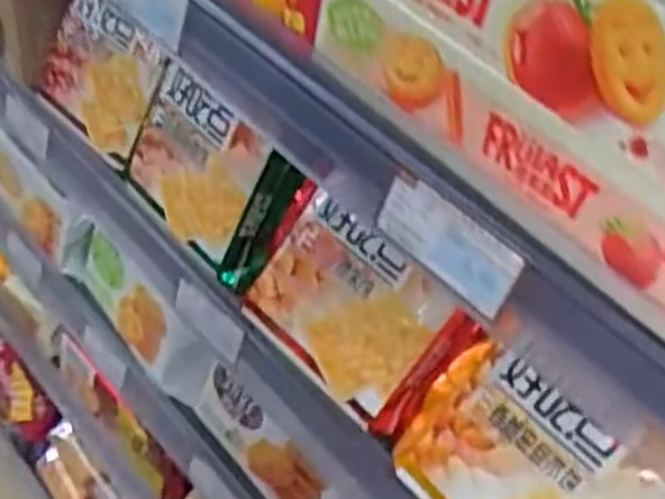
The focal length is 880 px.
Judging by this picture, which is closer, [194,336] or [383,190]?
[383,190]

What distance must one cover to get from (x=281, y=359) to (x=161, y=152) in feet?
0.574

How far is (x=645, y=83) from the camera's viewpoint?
1.018 ft

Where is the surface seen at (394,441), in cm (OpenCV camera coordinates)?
(3.8, 11.7, 53.6)

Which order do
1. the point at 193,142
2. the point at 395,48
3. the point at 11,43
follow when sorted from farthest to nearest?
the point at 11,43, the point at 193,142, the point at 395,48

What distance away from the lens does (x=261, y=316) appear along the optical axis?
572 mm

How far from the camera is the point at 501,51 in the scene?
351mm

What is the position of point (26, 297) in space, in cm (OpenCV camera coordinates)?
(-36.4, 5.7, 101.7)

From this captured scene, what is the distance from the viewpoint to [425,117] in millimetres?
399

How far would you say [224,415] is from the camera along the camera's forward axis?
758 millimetres

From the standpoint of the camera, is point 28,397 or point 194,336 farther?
point 28,397

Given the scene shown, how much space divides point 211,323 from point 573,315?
0.324 meters

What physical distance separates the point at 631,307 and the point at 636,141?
68 mm

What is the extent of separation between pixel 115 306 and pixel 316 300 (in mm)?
324

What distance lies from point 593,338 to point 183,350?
0.463 m

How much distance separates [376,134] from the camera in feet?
1.359

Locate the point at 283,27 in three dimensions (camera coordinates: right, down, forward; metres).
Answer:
(-0.025, -0.110, 0.439)

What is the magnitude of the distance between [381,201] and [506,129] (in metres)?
0.078

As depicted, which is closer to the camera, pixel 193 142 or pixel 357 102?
pixel 357 102

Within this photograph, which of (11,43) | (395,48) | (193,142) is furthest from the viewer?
(11,43)

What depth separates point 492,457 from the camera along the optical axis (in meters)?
0.485

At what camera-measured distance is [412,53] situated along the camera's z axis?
0.390 metres

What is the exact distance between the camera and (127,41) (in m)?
0.641
